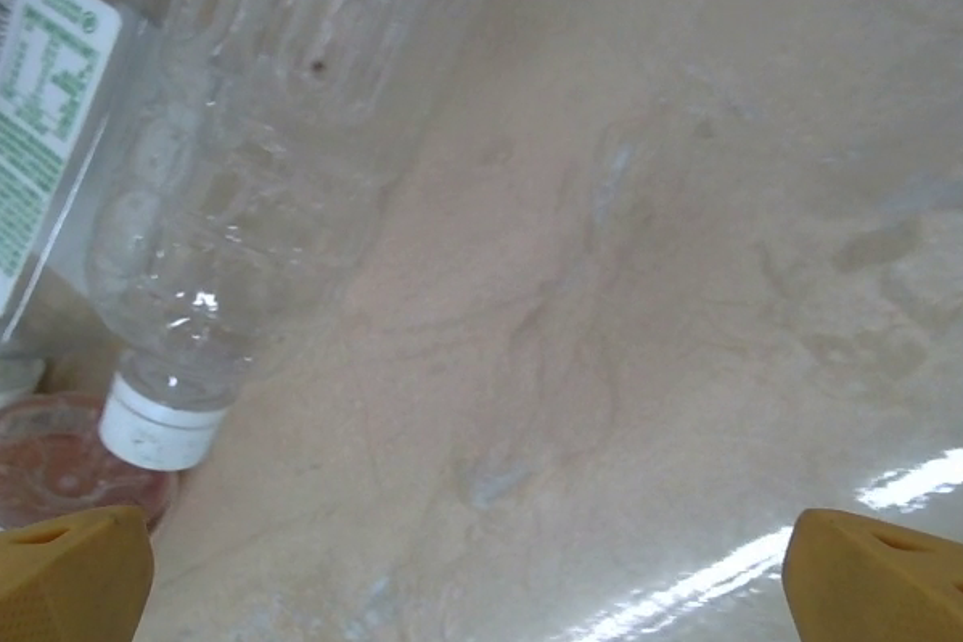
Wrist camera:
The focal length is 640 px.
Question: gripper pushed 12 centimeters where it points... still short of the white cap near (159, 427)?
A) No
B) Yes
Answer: A) No

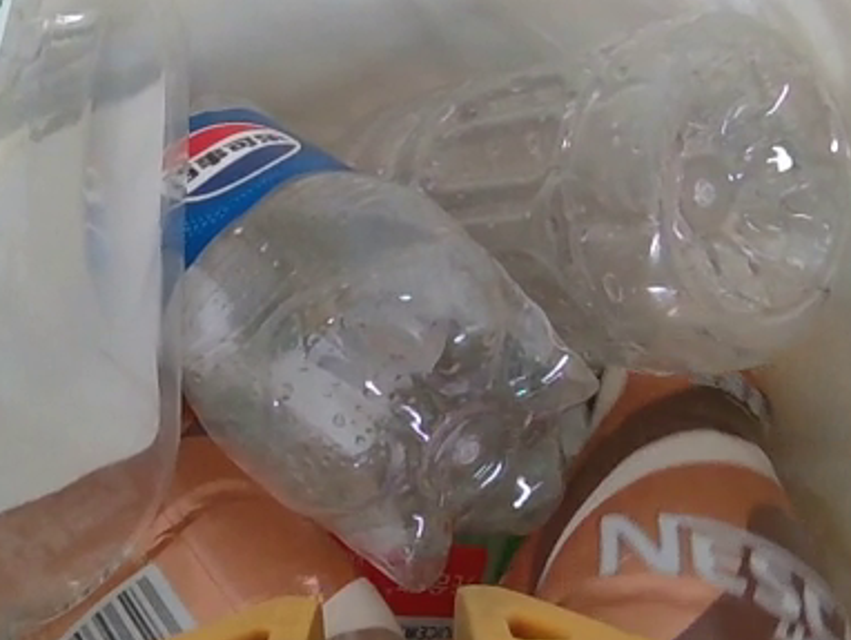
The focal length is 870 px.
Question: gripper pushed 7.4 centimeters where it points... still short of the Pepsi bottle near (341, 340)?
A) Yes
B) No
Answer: B) No

